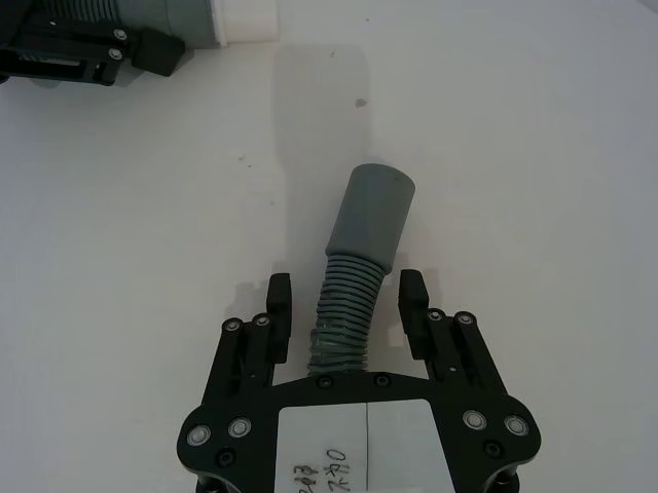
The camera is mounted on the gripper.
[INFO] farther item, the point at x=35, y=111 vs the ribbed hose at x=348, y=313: the point at x=35, y=111
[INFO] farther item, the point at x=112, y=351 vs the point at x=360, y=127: the point at x=360, y=127
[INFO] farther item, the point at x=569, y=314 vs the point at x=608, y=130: the point at x=608, y=130
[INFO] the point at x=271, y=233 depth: 173 millimetres
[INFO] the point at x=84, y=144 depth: 178 millimetres
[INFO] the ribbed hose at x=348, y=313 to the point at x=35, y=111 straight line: 166 millimetres
